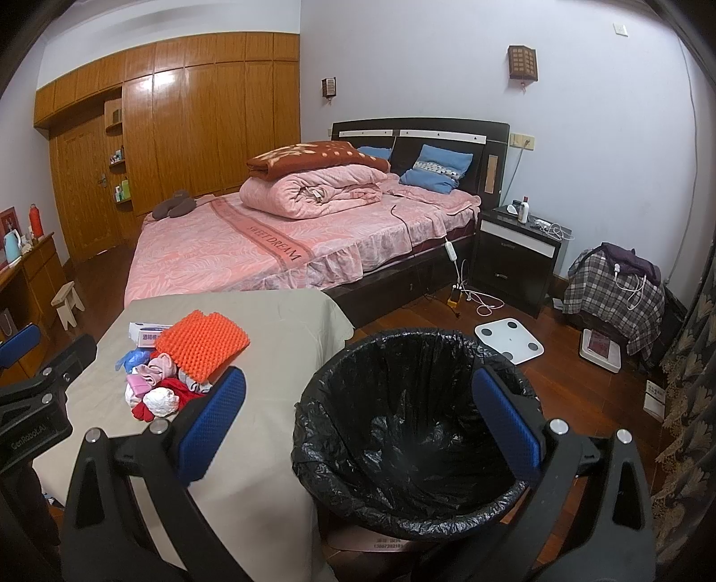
Where in the image can you see a white scale? 508,343
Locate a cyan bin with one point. I can't spot any cyan bin.
The bin seen at 403,493 to the spot at pixel 414,376, how far? A rough figure will do. My estimate is 21 cm.
what depth is the spot at pixel 170,451 at
A rough figure will do. I'd say 6 cm.
